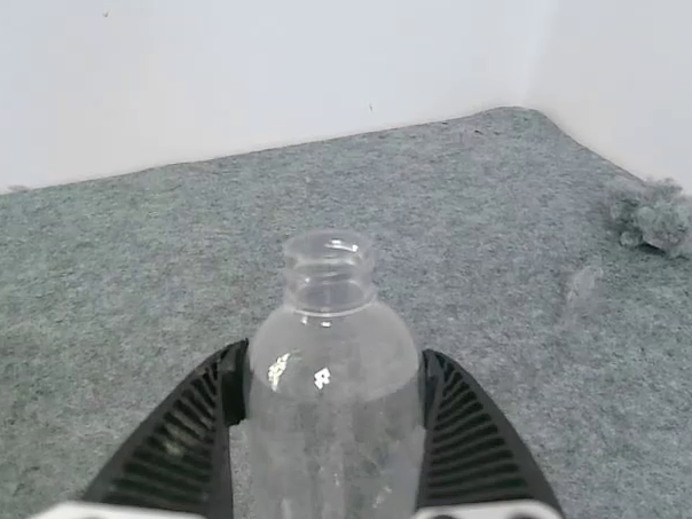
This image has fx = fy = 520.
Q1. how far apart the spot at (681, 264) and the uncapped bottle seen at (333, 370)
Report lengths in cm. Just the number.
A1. 31.8

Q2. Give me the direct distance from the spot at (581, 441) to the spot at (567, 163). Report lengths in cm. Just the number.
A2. 26.8

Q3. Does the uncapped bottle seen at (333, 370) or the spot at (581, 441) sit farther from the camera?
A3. spot at (581, 441)

